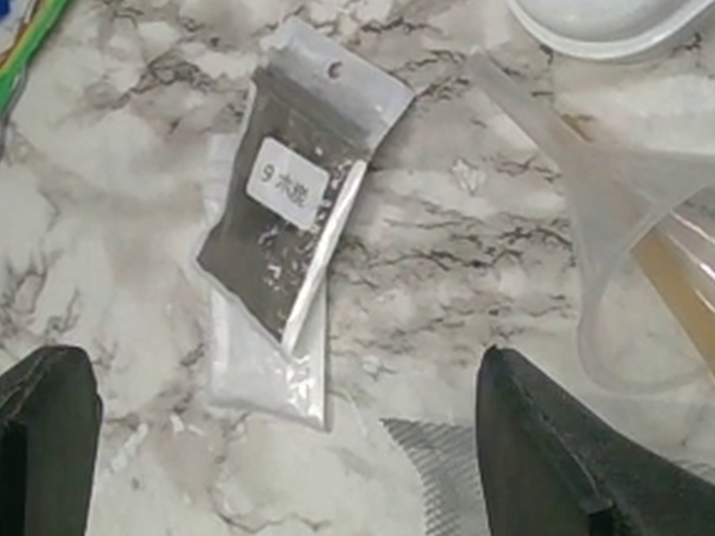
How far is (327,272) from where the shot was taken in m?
0.346

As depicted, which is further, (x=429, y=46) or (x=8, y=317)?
(x=8, y=317)

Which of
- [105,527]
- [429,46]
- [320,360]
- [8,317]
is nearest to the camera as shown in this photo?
[429,46]

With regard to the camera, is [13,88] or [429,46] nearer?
[429,46]

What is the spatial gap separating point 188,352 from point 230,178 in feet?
0.225

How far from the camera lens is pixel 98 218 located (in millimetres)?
427

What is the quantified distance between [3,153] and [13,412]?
0.382m

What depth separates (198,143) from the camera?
38.4cm

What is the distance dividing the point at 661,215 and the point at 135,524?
0.251 meters

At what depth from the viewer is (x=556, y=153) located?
0.276 meters

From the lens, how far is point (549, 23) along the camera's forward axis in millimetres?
271

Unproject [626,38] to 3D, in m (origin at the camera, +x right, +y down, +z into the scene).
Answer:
(0.065, -0.056, 0.262)

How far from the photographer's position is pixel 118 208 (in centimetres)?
41.8

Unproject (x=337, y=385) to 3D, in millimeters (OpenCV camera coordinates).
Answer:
(-7, 37, 348)

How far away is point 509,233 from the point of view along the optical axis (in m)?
0.301

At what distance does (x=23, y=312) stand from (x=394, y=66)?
230mm

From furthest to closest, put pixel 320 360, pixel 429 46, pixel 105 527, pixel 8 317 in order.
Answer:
1. pixel 8 317
2. pixel 105 527
3. pixel 320 360
4. pixel 429 46

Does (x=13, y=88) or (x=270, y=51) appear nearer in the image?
(x=270, y=51)

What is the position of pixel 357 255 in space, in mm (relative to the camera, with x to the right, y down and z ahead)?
(0, -4, 339)

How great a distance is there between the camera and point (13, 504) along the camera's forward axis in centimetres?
10.8

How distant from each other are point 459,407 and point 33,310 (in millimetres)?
225

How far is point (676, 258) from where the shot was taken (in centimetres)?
26.9
